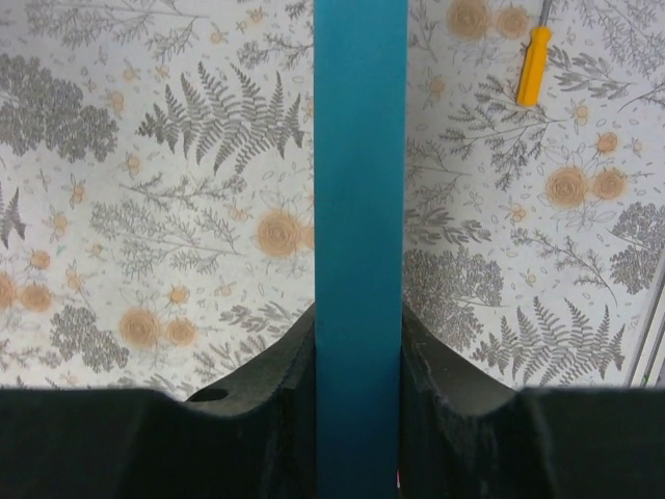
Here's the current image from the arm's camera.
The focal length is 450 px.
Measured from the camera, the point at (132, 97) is 43 centimetres away.
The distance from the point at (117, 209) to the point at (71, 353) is 16 centimetres.
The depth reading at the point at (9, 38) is 43 centimetres.
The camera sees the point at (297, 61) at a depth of 42 centimetres.
